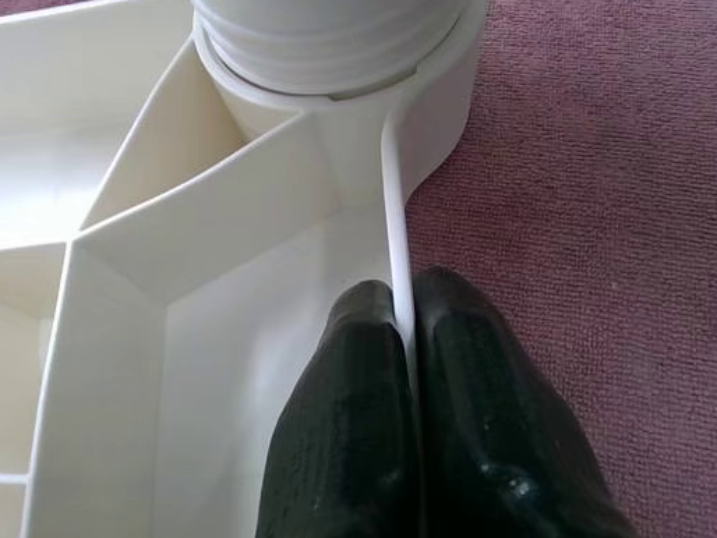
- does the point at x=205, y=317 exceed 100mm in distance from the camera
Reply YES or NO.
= YES
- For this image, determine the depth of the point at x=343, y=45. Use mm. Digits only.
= 95
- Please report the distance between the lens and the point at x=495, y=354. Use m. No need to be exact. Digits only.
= 0.07
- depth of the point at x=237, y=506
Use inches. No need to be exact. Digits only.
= 5
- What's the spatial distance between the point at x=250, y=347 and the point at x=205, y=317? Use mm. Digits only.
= 14
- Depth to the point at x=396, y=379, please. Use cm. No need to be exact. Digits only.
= 6
